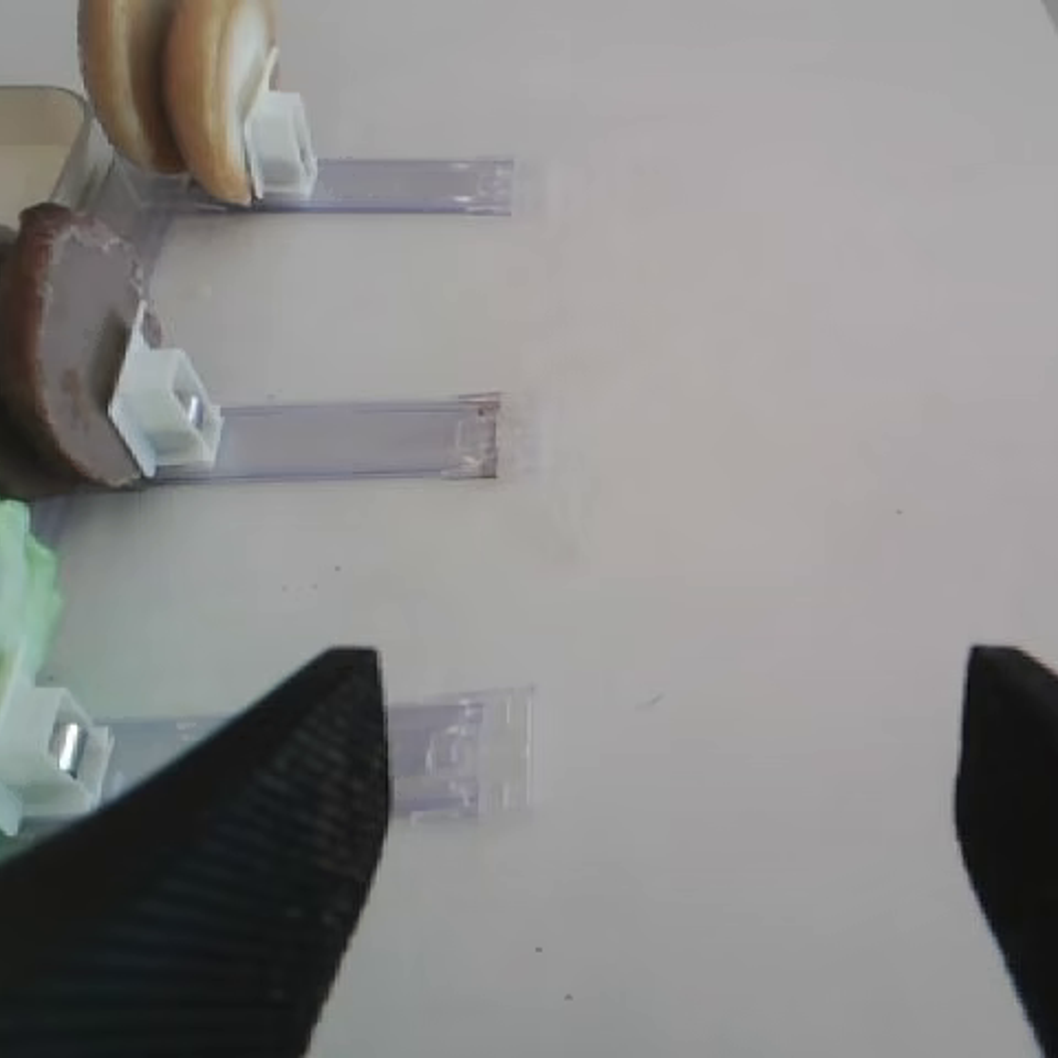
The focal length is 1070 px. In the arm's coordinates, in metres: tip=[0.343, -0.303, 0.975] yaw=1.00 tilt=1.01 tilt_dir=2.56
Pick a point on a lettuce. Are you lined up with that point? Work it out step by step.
Lettuce: pixel (1, 574)
Where the gripper would land if lowered vertically: (657, 1021)
Offset right in the image: about -0.156 m
Offset up in the image: about 0.084 m
Image right, in the arm's axes = (cos(yaw), sin(yaw)) = (cos(1.00), sin(1.00)) = (0.540, 0.841)
Image up, in the arm's axes = (-sin(yaw), cos(yaw)) = (-0.841, 0.540)
Move = offset right * image right + offset up * image up = -0.156 * (0.540, 0.841) + 0.084 * (-0.841, 0.540) = (-0.155, -0.086) m
New position = tip + move = (0.343, -0.303) + (-0.155, -0.086) = (0.188, -0.389) m
Length of the move = sqrt((-0.155)^2 + (-0.086)^2) = 0.177 m
Lined up (within 0.02 m)? 0.177 >= 0.02, so no
